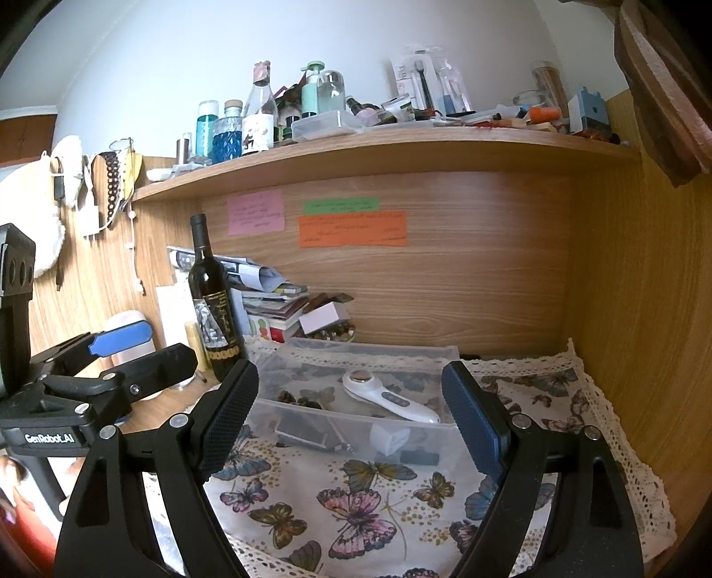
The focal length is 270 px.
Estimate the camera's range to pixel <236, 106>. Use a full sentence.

Pixel <236, 106> is at a depth of 31.5 cm.

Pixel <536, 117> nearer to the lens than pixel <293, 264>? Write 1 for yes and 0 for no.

1

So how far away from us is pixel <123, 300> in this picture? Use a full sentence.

From where the picture was taken, pixel <123, 300> is about 37.7 cm away.

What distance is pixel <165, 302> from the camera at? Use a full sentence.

The depth of pixel <165, 302> is 44.1 cm.

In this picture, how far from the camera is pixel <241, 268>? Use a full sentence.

Pixel <241, 268> has a depth from the camera of 43.3 cm.

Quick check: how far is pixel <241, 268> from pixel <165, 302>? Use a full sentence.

The segment joining pixel <241, 268> and pixel <165, 302> has a length of 18.2 cm.

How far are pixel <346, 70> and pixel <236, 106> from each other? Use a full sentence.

The estimated distance from pixel <236, 106> to pixel <346, 70> is 24.6 cm.

